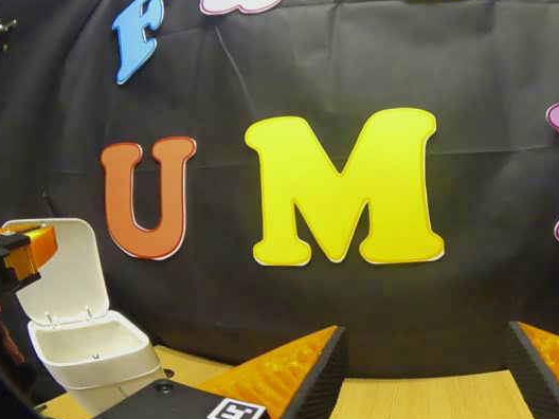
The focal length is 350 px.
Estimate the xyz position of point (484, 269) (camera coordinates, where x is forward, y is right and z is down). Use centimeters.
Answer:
(51.8, 35.4, 13.2)

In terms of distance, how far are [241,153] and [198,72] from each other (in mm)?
238

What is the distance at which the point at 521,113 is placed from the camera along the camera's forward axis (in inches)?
18.29

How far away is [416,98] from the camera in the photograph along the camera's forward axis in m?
0.538

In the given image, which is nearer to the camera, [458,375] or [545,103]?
[545,103]

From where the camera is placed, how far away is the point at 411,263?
56.7cm

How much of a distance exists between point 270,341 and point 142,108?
2.144ft

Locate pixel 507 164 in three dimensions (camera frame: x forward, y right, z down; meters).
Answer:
(0.482, 0.388, -0.087)

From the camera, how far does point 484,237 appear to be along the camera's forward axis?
0.512 metres

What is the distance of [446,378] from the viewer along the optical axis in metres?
0.629

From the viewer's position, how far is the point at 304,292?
652mm

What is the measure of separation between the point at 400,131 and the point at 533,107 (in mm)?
258

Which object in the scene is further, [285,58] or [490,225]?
[285,58]

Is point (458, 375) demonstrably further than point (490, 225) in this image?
Yes

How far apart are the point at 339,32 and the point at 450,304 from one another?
2.120 feet

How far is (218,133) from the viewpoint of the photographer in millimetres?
679

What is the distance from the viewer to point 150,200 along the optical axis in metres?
0.750

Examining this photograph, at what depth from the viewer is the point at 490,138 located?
491mm

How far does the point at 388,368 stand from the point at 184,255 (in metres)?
0.513

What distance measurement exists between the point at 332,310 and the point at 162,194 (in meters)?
0.452

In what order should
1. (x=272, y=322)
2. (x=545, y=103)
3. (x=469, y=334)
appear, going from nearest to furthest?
(x=545, y=103), (x=469, y=334), (x=272, y=322)

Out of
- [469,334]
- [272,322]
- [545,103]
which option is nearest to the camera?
[545,103]

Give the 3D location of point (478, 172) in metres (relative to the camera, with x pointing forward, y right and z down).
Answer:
(0.505, 0.337, -0.070)
